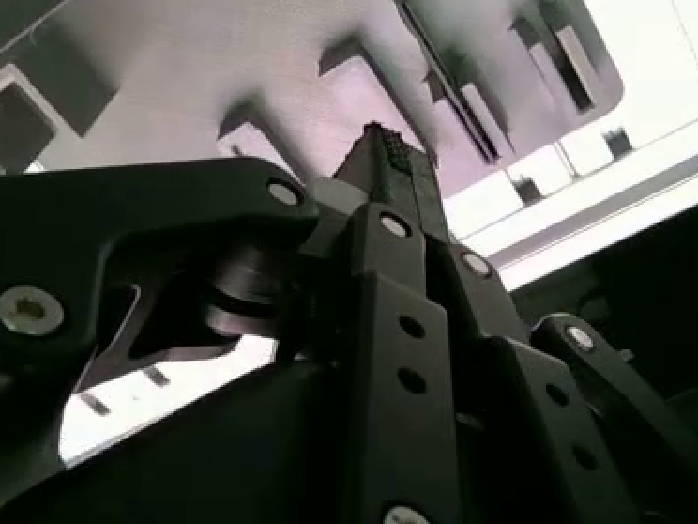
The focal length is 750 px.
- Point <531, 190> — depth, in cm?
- 30.7 cm
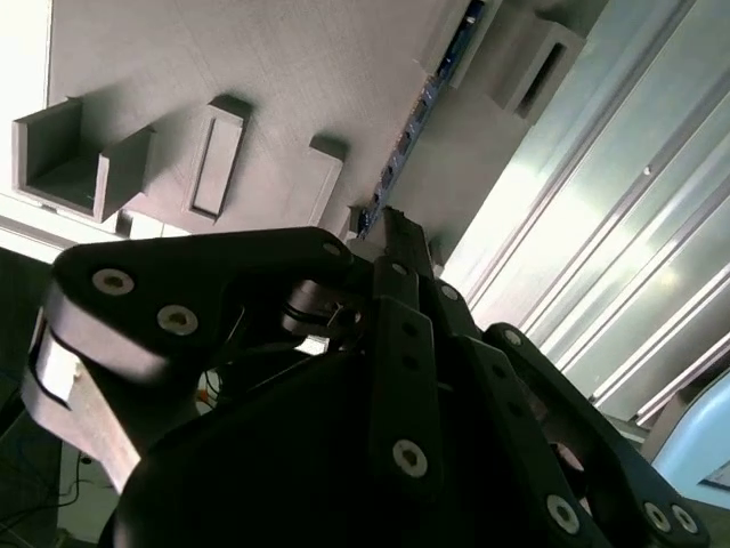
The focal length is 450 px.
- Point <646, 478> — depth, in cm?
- 9.1 cm
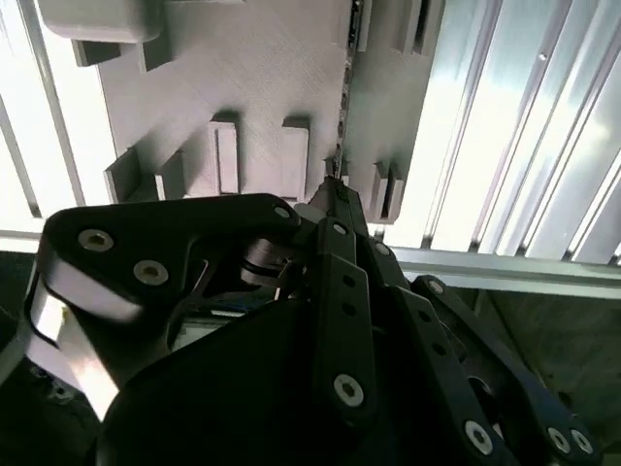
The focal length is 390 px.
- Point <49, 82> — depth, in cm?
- 25.3 cm
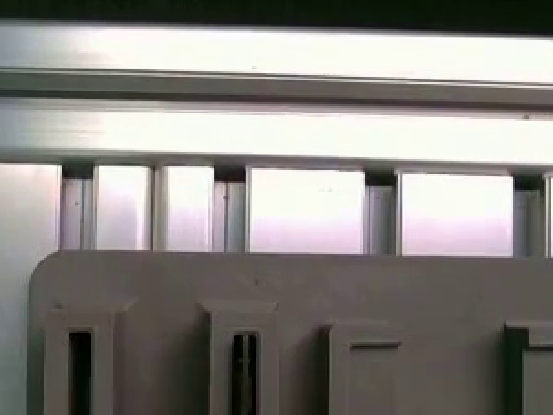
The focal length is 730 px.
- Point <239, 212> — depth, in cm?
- 19.1 cm
